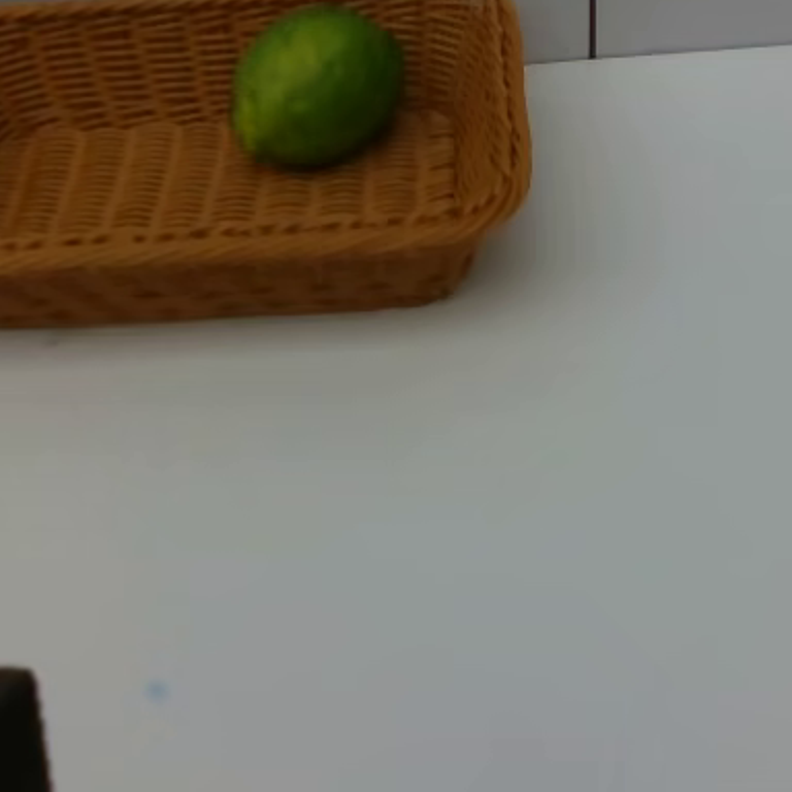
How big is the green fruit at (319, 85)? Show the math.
Real span ≈ 7.8 cm
Edges: (236, 85), (401, 85)
Span in pixels = 401 − 236 = 165 px
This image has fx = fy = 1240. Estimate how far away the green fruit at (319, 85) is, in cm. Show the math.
Depth = focal length × real span ÷ span in pixels = 1240 × 7.8 ÷ 165 = 58.6 cm
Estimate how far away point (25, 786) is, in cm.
11.4
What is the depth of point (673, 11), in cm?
66.4
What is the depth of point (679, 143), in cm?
61.2
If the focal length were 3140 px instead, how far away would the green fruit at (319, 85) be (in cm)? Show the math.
Depth = focal length × real span ÷ span in pixels = 3140 × 7.8 ÷ 165 = 148.4 cm
